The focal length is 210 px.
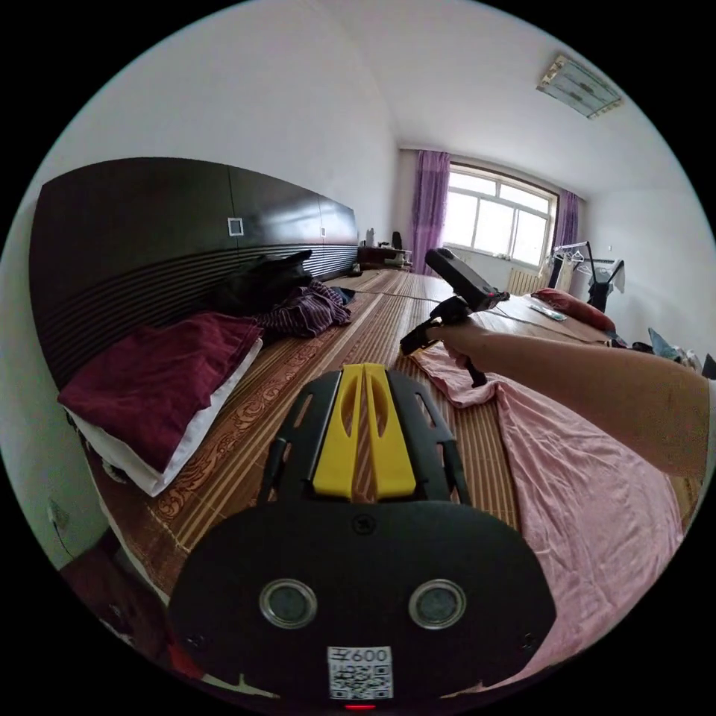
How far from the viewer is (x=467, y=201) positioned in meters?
3.222

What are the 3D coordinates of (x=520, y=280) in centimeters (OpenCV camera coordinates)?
(343.7, -182.9, 352.7)

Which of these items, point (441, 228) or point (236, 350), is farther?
point (441, 228)

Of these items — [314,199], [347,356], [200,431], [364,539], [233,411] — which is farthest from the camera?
[314,199]

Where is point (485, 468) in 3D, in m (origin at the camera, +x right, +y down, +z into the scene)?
(0.193, 0.158, 0.270)

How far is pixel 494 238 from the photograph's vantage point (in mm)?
3403

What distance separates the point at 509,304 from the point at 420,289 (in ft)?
2.201

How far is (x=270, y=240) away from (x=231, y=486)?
1.152 meters

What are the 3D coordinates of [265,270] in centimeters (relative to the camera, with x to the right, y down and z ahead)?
(-33.8, -34.0, 65.8)

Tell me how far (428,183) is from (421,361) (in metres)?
4.658

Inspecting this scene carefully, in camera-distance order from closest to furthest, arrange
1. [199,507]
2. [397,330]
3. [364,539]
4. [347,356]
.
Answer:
[364,539] < [199,507] < [347,356] < [397,330]

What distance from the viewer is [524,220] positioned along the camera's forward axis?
2946 millimetres

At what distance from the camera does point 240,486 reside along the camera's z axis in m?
0.222

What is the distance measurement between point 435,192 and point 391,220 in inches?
42.58

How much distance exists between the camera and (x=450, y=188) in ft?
10.429

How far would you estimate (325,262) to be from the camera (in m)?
1.579

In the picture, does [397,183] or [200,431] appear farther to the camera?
[397,183]

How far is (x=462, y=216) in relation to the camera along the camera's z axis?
3.416 metres

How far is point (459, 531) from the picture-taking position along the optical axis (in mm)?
43

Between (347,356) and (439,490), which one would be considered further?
(347,356)

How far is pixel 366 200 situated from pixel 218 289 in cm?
262.2

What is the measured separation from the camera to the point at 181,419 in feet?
0.664

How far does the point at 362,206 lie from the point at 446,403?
2787mm
